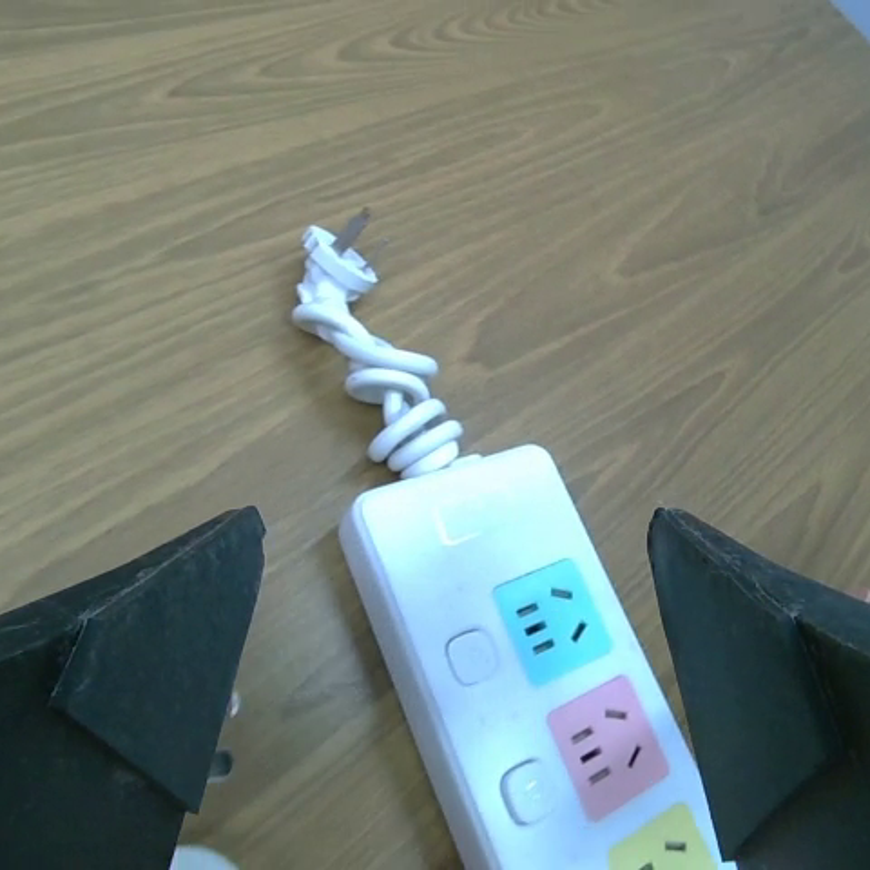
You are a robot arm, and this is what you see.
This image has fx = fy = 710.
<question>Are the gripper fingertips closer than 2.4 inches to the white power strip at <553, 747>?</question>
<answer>no</answer>
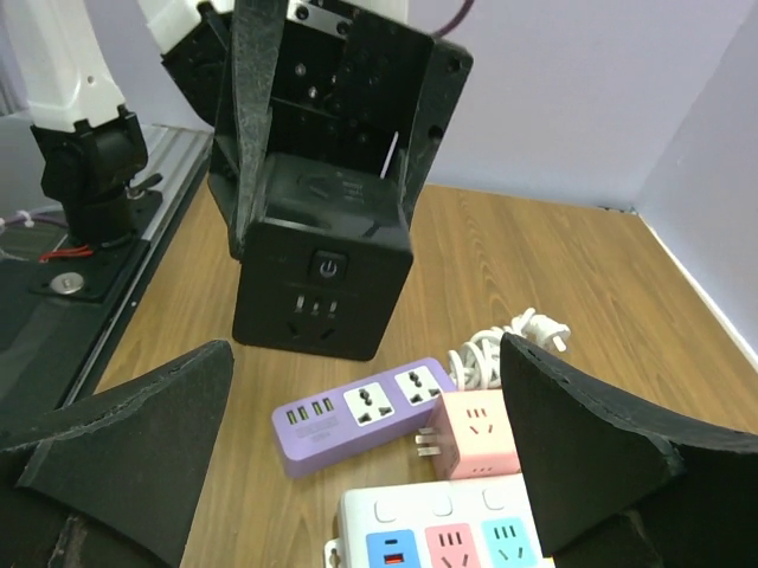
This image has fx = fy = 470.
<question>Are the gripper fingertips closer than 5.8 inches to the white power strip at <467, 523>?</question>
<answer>no</answer>
